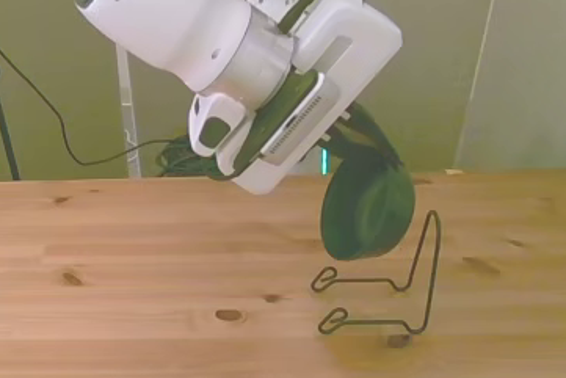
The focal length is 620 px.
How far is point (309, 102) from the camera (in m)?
0.548
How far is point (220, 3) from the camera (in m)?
0.486
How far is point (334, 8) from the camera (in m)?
0.497
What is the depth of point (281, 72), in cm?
50.8
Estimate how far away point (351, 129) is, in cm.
57.7
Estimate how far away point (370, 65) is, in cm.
52.9
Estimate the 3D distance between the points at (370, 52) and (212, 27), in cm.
14.0
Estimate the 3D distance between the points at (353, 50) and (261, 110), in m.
0.091
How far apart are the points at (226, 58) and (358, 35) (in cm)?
11.4
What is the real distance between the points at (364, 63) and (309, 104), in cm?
5.7
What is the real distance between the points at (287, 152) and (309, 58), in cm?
9.4
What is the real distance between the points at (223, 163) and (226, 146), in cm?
2.0
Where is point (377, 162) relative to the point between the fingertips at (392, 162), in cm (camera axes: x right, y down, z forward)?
-2.0, 0.1, -1.5
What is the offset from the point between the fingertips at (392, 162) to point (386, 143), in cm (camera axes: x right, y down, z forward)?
-1.4, -1.5, -2.6
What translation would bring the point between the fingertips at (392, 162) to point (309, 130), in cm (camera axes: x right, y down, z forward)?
-9.2, -2.4, -5.0
